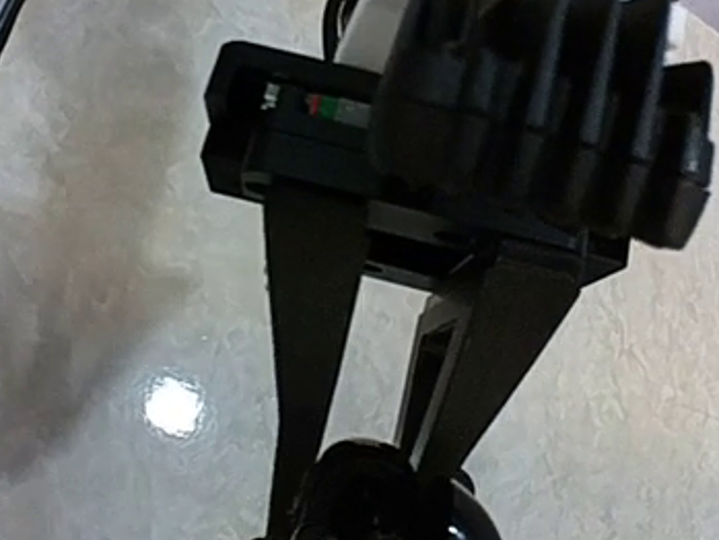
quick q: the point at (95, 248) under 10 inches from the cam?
no

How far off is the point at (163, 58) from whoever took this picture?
roughly 15.7 inches

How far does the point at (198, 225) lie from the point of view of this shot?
roughly 15.6 inches

